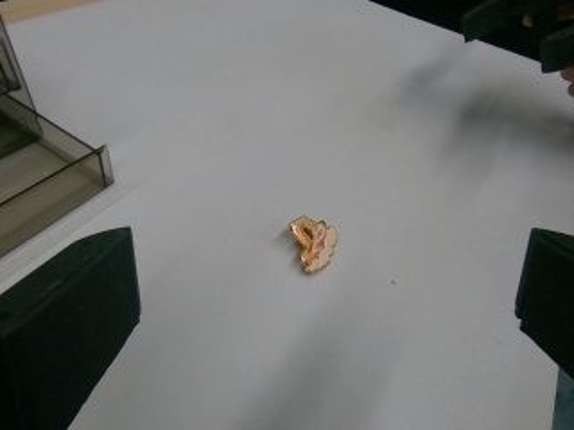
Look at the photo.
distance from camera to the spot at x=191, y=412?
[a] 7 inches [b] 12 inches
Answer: a
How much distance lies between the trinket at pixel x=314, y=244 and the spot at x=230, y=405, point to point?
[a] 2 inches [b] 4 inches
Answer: b
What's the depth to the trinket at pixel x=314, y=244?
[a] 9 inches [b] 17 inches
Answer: a
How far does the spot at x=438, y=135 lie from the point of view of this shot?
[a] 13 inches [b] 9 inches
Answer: a
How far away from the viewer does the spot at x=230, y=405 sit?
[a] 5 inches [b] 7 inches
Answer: b
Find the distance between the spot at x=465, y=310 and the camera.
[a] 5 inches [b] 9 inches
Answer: b
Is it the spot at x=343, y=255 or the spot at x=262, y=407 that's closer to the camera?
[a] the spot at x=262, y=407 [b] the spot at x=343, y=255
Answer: a
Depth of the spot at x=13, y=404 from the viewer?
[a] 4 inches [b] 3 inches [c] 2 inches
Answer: c
